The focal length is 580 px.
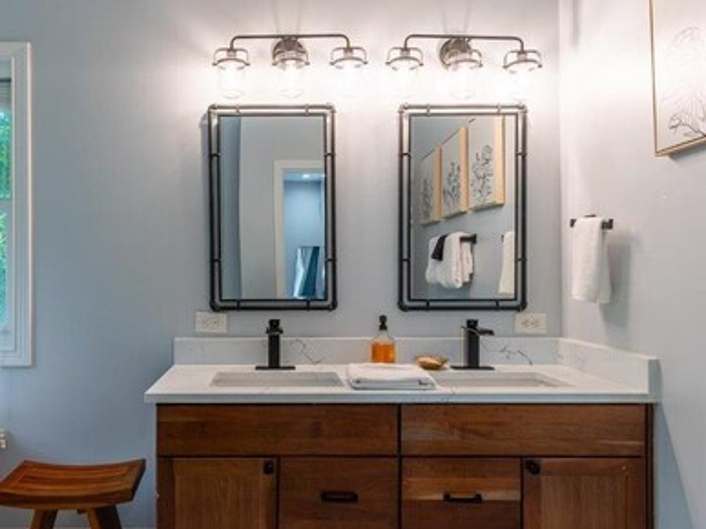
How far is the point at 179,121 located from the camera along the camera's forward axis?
7.55 ft

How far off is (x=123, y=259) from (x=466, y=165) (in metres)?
1.44

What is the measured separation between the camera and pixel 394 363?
7.71ft

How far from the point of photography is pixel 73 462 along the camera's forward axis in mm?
2245

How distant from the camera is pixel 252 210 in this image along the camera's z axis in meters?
2.34

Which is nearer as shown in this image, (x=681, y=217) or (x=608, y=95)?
(x=681, y=217)

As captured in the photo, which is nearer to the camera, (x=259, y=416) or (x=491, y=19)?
(x=259, y=416)

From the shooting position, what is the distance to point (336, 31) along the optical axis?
94.3 inches

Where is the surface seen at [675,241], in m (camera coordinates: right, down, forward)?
(0.92, -0.07, 1.85)

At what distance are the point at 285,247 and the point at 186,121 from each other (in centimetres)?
65

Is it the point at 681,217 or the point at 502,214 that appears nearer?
the point at 681,217

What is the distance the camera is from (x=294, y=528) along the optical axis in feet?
5.92

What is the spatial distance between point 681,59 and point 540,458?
4.02 feet

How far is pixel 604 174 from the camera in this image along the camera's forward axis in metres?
2.21

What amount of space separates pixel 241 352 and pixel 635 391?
137 centimetres

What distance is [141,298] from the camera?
2.29m

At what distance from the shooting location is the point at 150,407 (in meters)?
2.30

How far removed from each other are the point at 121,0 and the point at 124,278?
44.9 inches

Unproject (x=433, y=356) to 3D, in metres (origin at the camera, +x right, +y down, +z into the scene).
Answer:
(0.31, 0.37, 2.42)

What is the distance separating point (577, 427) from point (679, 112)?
0.97 meters

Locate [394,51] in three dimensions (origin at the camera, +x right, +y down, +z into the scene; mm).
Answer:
(152, -834, 2317)
